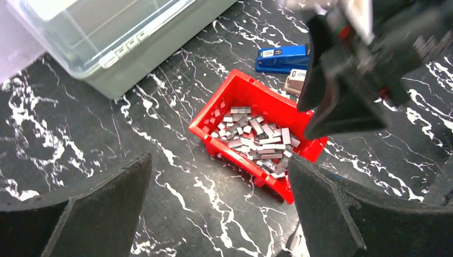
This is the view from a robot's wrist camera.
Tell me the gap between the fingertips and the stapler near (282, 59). ~320 millimetres
